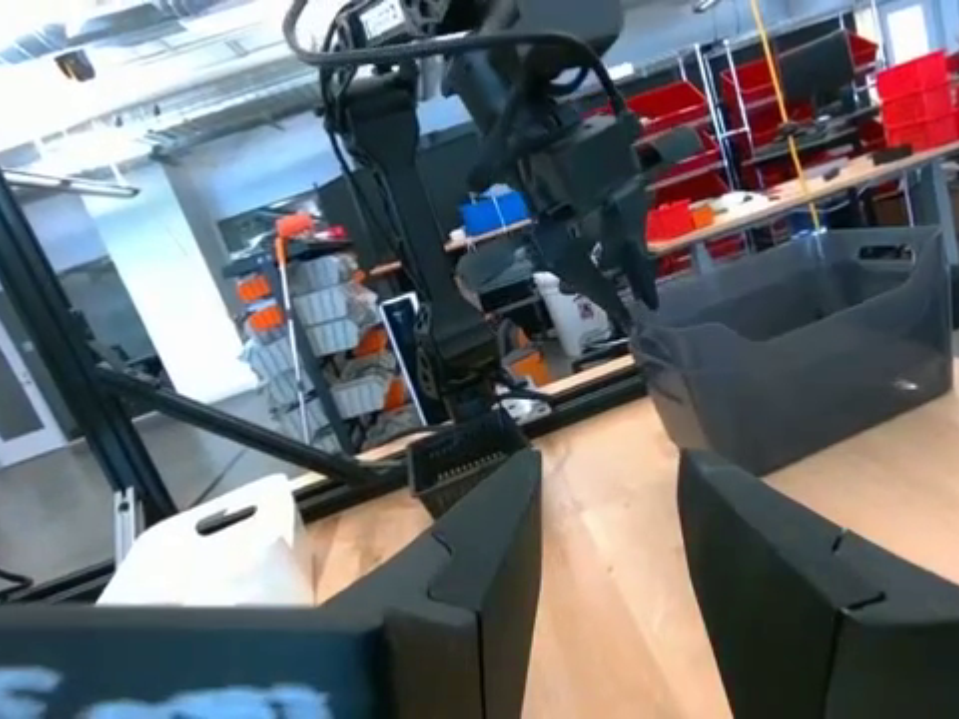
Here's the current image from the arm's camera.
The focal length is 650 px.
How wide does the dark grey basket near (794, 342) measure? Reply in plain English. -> Measured across, the dark grey basket near (794, 342) comes to 21.4 centimeters.
